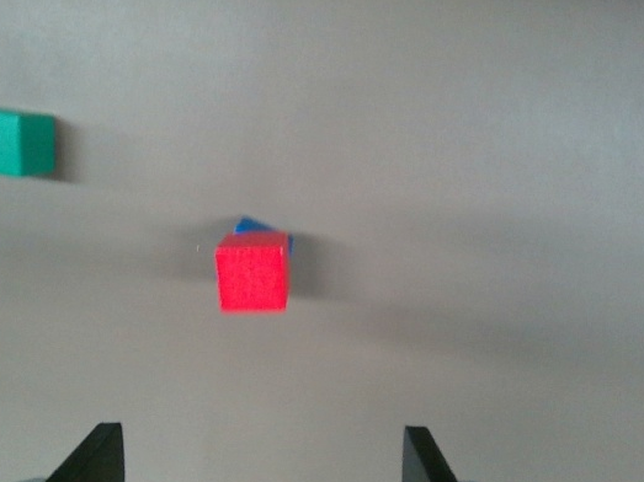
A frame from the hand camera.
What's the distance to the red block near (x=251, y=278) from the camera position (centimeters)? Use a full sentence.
Judging by eye, the red block near (x=251, y=278) is 34.2 cm from the camera.
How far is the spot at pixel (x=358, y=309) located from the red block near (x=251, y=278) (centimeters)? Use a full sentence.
The vector from the spot at pixel (x=358, y=309) to the red block near (x=251, y=278) has a length of 14.4 cm.
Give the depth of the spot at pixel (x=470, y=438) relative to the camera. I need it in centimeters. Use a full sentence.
The camera depth at the spot at pixel (x=470, y=438) is 48.5 cm.
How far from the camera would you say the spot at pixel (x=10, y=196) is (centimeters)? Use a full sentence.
The distance from the camera to the spot at pixel (x=10, y=196) is 42.5 cm.
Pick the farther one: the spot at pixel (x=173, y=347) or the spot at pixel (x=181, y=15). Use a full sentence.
Seen from the camera, of the spot at pixel (x=173, y=347) and the spot at pixel (x=181, y=15) the further one is the spot at pixel (x=173, y=347).
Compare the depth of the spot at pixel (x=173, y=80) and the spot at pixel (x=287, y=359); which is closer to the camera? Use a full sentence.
Between the spot at pixel (x=173, y=80) and the spot at pixel (x=287, y=359), the one closer to the camera is the spot at pixel (x=173, y=80).
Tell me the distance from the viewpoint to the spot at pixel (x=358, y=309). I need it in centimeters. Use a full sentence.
The camera sees the spot at pixel (x=358, y=309) at a depth of 45.2 cm.
